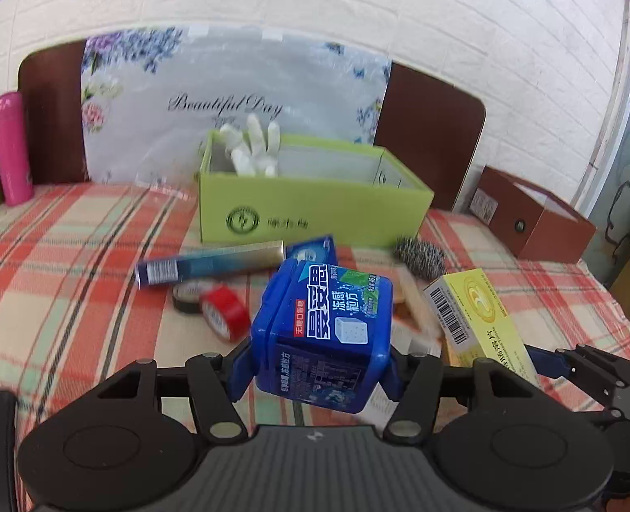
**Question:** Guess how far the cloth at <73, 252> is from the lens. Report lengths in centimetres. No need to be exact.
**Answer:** It's roughly 27 centimetres from the lens.

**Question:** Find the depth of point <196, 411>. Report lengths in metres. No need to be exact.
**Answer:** Looks like 0.06 metres.

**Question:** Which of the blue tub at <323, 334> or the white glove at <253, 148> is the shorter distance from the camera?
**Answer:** I'd say the blue tub.

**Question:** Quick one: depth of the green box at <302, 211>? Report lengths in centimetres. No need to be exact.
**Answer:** That's 33 centimetres.

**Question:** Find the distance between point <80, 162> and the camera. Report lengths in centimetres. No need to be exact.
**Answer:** 38 centimetres, roughly.

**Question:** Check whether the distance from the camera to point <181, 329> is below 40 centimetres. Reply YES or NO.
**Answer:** YES

